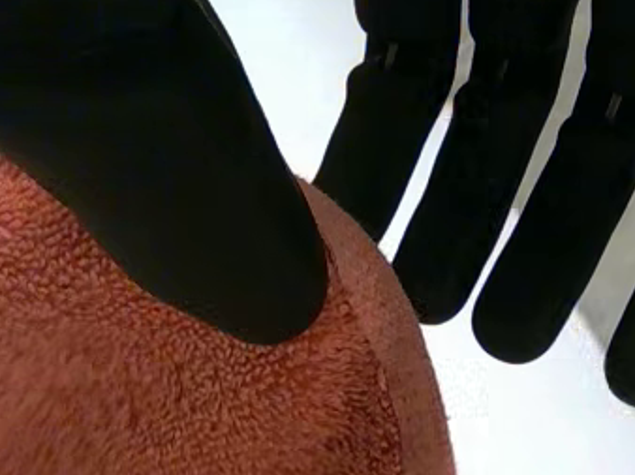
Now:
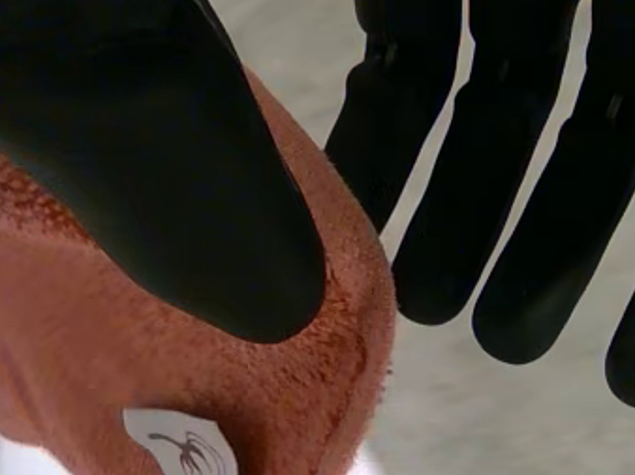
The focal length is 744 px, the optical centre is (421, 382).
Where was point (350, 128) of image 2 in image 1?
on the gripper
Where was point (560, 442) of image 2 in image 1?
out of view
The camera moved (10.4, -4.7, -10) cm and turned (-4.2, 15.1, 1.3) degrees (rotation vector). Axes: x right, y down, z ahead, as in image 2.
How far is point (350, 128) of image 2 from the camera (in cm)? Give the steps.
In image 1: it moves with the camera, so can't triangulate
Estimated depth ~ 13.3 cm
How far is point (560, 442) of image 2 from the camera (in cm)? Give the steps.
In image 1: out of view, so can't triangulate
Estimated depth ~ 70.3 cm
